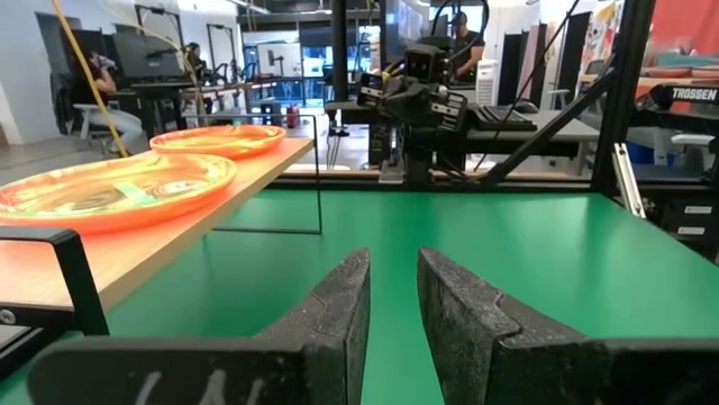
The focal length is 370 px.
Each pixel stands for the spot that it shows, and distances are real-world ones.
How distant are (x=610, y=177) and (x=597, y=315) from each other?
44.7 cm

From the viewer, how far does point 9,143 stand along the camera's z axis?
4522mm

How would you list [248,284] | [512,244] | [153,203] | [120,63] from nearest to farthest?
1. [153,203]
2. [248,284]
3. [512,244]
4. [120,63]

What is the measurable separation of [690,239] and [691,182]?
11.3 centimetres

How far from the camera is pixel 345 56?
1.108m

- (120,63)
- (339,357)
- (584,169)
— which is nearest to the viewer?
(339,357)

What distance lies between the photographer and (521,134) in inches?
40.07

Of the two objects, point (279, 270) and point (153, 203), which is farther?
point (279, 270)

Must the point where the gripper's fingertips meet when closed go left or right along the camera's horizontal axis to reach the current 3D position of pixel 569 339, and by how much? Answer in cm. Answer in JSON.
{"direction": "right", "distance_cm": 2.2}

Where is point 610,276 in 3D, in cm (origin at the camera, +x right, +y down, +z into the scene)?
(30.1, 8.5, 43.7)

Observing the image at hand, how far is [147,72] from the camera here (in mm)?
3846

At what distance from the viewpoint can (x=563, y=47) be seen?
15.645 ft

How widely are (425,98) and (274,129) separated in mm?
226

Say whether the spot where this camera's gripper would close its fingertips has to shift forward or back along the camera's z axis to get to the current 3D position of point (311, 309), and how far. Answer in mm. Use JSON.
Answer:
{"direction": "back", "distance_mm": 41}

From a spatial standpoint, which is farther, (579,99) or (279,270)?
(579,99)

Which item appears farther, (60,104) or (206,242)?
(60,104)

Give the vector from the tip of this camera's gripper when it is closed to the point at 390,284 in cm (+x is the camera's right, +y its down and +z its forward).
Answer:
(2.3, 7.3, 32.3)

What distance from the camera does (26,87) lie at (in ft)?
14.464

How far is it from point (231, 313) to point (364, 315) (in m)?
0.341

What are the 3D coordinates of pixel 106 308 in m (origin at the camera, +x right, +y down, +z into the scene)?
(-0.119, 0.048, 0.168)

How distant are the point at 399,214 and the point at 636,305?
1.171 feet

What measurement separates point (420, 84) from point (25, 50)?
19.071 feet

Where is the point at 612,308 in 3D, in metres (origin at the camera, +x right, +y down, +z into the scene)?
(0.263, 0.107, 0.378)

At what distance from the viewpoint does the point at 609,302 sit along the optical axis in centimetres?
39.0

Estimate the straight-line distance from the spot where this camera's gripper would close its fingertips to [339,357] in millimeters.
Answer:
56

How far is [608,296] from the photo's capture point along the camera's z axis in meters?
0.399

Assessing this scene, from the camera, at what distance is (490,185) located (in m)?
0.752
